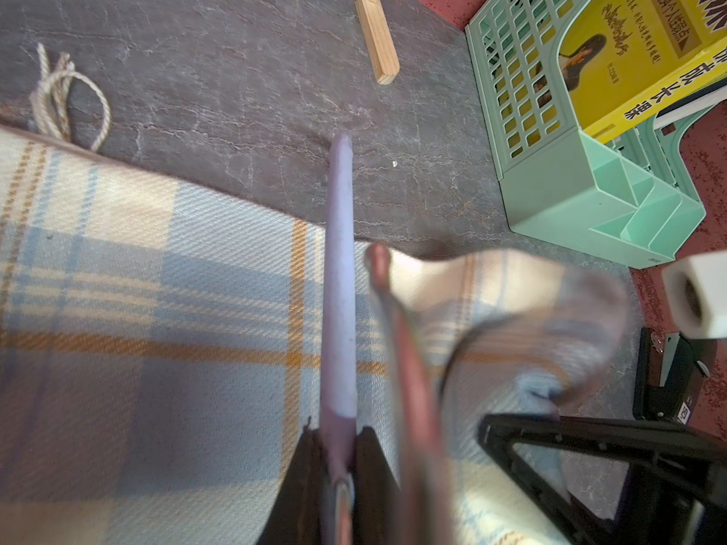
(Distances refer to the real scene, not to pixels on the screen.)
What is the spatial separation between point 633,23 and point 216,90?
0.393 metres

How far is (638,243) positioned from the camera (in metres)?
0.477

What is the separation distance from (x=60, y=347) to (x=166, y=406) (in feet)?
0.164

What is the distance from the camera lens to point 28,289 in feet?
0.392

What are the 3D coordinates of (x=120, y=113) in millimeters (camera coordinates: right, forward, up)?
(-154, 180, 94)

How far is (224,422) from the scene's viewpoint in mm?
147

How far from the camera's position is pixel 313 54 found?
28.8cm

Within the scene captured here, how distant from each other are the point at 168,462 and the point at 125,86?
0.699 ft

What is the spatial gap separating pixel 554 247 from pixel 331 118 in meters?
0.322

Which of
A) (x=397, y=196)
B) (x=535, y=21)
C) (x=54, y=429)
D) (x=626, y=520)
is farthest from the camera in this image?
(x=535, y=21)

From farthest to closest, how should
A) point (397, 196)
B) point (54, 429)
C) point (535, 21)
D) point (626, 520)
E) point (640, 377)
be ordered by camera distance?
point (640, 377), point (535, 21), point (397, 196), point (626, 520), point (54, 429)

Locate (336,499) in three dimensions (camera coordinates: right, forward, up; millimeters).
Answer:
(-7, 75, -52)

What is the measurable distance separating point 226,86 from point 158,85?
0.047 meters

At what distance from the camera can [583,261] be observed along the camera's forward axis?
0.446m

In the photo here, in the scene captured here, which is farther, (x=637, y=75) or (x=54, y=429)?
(x=637, y=75)

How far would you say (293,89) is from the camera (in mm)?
262

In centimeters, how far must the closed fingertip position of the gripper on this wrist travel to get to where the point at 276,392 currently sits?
8.1

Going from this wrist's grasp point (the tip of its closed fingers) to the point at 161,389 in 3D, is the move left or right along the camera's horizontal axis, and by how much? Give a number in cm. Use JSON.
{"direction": "left", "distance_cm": 8.7}

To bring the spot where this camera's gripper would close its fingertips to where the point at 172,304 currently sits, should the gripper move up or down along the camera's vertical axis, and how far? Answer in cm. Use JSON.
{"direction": "up", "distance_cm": 3.5}

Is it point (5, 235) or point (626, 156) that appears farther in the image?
point (626, 156)

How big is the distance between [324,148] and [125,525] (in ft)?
0.829

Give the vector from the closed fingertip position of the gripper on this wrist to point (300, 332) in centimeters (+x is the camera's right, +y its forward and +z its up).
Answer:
(-3.0, 8.6, 1.6)

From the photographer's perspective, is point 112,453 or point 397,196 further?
point 397,196

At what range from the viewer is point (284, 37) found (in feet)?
0.902

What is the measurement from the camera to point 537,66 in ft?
1.226

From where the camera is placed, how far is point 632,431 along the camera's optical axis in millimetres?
142

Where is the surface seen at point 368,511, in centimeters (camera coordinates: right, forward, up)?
(0.1, 6.5, -4.7)
